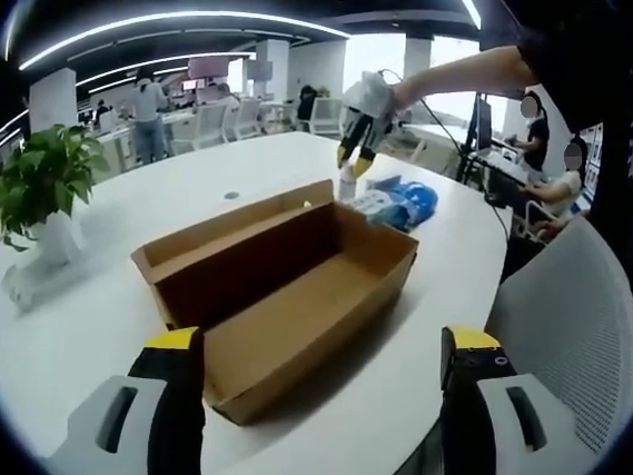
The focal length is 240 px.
Between the surface at [256, 383] and the surface at [425, 279], the nearer to the camera turns out to be the surface at [256, 383].
By my estimate, the surface at [460, 111] is three thousand six hundred seven millimetres from the camera.
Along the camera's viewing axis, the surface at [147, 193] is five hundred seventy-seven millimetres out.
In this image, the depth of the surface at [208, 306] is roughly two hundred sixty-three millimetres.
